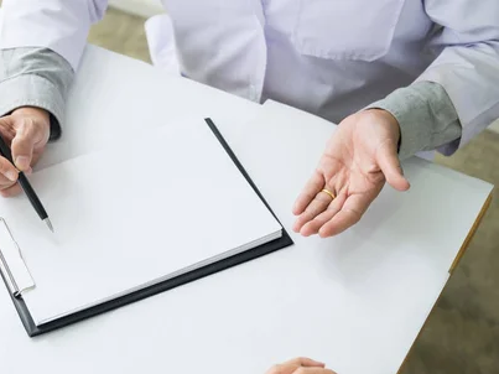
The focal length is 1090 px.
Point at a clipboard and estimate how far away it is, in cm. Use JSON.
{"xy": [25, 279], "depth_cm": 106.3}
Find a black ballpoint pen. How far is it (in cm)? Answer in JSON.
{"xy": [20, 177], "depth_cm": 112.8}
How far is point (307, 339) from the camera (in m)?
1.031
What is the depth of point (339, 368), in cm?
101.6
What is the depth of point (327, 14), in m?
1.219
